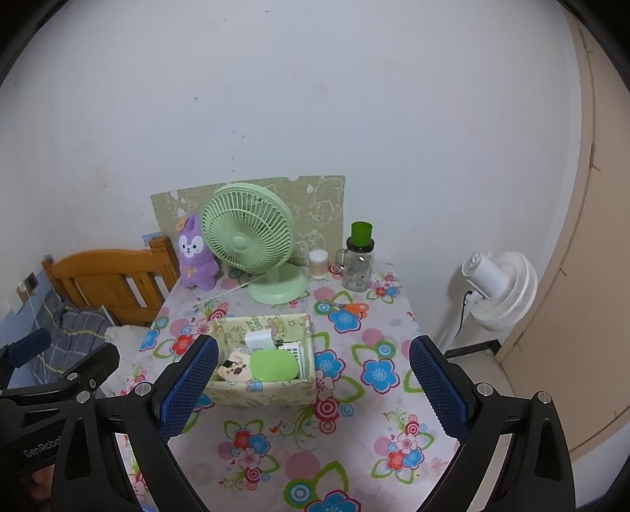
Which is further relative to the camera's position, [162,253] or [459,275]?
[459,275]

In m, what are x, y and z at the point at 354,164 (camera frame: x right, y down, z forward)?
(0.112, -0.285, 0.606)

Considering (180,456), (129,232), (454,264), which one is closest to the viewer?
(180,456)

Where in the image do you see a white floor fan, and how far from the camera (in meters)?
(500, 290), 0.616 meters

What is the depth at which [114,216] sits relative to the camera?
0.636m

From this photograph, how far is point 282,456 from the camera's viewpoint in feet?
1.054

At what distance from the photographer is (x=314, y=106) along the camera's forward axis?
20.12 inches

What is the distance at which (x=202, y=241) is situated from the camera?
643mm

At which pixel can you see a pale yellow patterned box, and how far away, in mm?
(261, 394), 359 mm

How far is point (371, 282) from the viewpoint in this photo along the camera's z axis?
699 mm

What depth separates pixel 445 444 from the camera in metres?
0.307

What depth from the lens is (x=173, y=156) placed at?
21.86 inches

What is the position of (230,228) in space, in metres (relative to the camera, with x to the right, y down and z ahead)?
(-0.165, -0.082, 0.461)

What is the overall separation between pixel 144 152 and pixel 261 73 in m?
0.410

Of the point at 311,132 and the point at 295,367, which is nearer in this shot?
the point at 295,367

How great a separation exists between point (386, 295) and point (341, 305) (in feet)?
0.437

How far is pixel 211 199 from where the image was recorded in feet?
1.483

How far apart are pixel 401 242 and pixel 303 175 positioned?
1.237 ft

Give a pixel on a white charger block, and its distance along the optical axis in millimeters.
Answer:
(257, 342), 461 millimeters

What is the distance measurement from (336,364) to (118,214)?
2.782ft

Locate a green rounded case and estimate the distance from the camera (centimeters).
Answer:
(273,366), 42.2 centimeters
